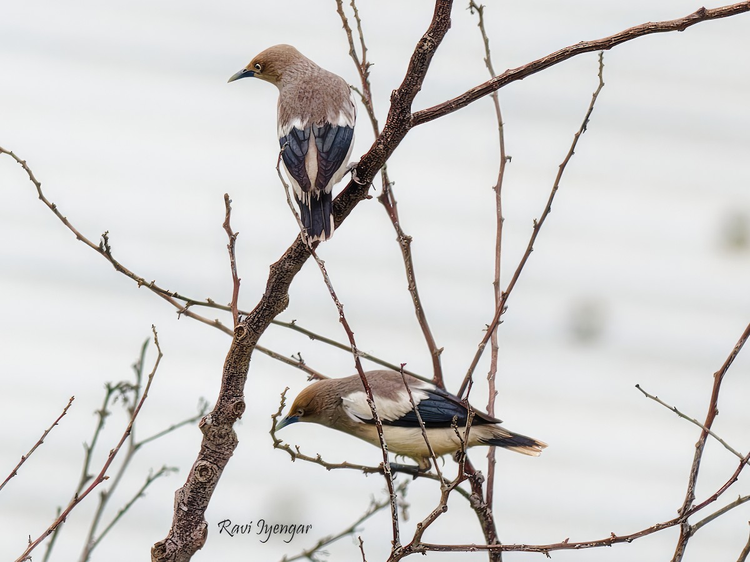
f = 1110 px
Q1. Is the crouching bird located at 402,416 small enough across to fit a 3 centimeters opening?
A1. no

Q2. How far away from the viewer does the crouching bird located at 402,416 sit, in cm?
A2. 82.5 centimeters

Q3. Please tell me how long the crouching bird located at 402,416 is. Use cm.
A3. 19.0 centimeters

